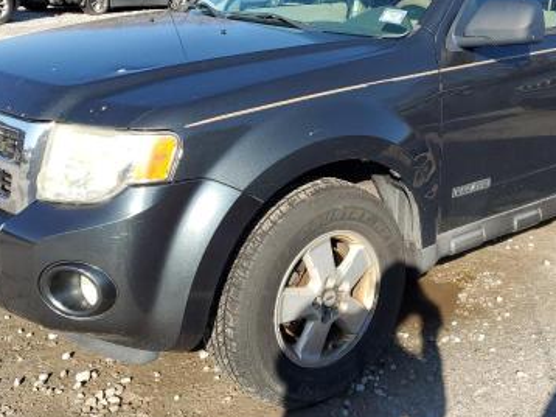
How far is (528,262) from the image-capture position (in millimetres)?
4448

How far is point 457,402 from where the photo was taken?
3150 mm

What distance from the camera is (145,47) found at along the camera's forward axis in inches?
125

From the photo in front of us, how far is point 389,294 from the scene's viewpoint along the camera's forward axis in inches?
127

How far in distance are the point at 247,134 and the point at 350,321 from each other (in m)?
0.94

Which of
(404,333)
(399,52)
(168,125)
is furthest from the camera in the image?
(404,333)

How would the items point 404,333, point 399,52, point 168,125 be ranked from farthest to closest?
point 404,333 > point 399,52 > point 168,125

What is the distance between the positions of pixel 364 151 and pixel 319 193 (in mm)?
238

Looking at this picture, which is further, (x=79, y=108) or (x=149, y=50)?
(x=149, y=50)

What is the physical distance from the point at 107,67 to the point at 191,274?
0.82 m

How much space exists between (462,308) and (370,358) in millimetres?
840

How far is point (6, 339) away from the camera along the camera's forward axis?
3.65 metres

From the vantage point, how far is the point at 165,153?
2545 mm

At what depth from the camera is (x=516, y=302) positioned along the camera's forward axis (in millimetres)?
3956

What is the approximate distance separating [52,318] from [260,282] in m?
0.69

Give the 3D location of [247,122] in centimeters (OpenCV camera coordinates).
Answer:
(-10, -29, 268)

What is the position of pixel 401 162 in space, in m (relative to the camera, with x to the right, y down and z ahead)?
(0.49, -0.18, 3.09)

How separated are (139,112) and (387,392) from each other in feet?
5.01

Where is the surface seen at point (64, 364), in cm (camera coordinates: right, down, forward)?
(-88, 65, 346)

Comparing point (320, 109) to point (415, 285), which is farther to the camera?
point (415, 285)

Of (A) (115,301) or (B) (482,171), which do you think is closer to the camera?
(A) (115,301)

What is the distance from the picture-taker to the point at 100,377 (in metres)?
3.38

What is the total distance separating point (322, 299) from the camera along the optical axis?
3052mm
